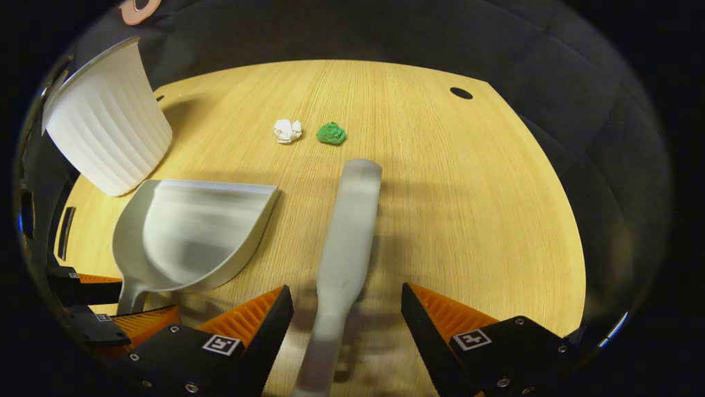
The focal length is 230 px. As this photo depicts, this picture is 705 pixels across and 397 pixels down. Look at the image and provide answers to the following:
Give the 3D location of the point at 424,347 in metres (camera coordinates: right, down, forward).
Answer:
(0.039, 0.084, 0.088)

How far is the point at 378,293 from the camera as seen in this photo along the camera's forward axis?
0.587ft

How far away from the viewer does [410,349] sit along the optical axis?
0.148 m

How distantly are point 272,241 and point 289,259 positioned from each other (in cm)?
2.6

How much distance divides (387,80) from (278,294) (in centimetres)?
46.4

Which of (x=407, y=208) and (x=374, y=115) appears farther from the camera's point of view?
(x=374, y=115)

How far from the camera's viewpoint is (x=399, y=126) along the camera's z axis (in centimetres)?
31.3

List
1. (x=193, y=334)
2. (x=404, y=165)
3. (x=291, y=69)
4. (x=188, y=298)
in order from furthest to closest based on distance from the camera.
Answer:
(x=291, y=69) → (x=404, y=165) → (x=188, y=298) → (x=193, y=334)

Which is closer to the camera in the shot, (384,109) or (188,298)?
(188,298)

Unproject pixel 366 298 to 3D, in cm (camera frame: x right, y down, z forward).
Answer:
(1.4, 9.6, 17.6)

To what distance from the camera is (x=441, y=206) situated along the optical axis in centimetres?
23.6

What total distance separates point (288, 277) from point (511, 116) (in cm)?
54.4

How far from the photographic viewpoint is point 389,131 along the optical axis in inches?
11.99

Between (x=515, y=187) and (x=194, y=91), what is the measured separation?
2.284 ft

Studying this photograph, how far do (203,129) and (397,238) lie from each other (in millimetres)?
351

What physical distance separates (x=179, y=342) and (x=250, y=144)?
28.5 cm

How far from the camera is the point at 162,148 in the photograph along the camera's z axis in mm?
259

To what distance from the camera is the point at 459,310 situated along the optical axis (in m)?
0.098

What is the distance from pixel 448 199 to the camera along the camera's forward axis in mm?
242

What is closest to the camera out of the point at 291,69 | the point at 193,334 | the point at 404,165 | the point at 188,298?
the point at 193,334

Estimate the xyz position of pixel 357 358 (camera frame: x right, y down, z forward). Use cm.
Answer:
(0.8, 14.9, 14.3)

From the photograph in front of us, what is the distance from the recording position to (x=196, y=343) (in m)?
0.054

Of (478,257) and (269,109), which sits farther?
(269,109)
